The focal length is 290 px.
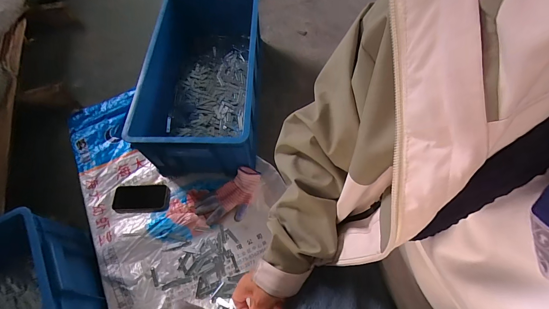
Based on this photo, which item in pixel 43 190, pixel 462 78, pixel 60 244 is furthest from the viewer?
pixel 43 190

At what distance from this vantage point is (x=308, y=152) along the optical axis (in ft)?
1.140

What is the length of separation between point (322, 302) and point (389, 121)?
233 mm

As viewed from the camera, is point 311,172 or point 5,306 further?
point 5,306

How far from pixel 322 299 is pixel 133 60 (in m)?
1.064

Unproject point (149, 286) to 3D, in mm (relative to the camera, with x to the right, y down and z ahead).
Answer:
(-308, 325, 710)

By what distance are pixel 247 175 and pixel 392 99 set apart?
61.5 centimetres

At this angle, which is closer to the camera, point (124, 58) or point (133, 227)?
point (133, 227)

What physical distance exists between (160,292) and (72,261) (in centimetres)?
21.0

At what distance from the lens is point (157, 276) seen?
28.49 inches

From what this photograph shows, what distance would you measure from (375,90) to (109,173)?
2.823 ft

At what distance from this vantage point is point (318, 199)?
33.6 centimetres

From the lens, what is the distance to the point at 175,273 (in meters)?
0.726

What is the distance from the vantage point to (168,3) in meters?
0.915

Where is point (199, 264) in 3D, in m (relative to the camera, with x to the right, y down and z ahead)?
(-0.191, 0.281, 0.732)

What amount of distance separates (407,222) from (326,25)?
1.035 m

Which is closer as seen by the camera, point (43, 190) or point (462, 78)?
point (462, 78)

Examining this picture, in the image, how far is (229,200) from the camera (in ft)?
2.578

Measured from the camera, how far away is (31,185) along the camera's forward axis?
987mm

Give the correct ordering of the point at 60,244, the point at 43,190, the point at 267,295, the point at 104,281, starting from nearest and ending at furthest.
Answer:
the point at 267,295 < the point at 60,244 < the point at 104,281 < the point at 43,190

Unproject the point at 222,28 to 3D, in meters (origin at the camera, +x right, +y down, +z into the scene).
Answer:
(-0.183, -0.445, 1.018)

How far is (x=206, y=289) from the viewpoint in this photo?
2.320ft

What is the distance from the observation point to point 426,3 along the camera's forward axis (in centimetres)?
15.4
